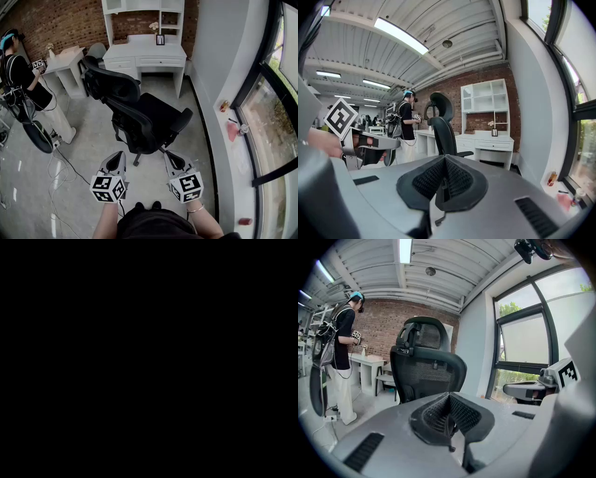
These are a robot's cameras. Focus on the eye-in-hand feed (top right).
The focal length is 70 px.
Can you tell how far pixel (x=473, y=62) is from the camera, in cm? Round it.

163 centimeters.

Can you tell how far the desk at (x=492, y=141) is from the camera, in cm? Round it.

107 centimeters.

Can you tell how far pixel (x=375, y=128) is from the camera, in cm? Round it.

230 centimeters.

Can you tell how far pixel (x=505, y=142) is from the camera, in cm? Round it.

96 centimeters.

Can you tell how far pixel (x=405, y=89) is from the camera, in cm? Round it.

342 centimeters.

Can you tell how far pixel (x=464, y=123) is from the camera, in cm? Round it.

183 centimeters.

